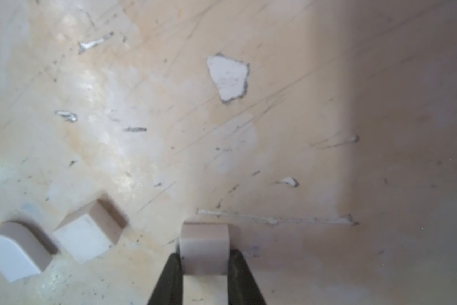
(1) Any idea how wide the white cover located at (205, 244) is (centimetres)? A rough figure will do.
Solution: 2 cm
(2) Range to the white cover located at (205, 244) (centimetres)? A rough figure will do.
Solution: 9 cm
